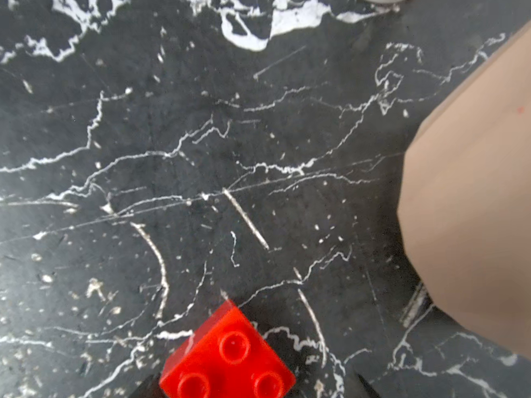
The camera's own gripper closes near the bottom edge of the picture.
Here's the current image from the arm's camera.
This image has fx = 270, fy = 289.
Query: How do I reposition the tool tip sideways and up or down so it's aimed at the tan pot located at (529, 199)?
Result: 65 millimeters to the right / 66 millimeters up
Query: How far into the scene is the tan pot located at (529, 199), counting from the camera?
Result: 64 millimeters
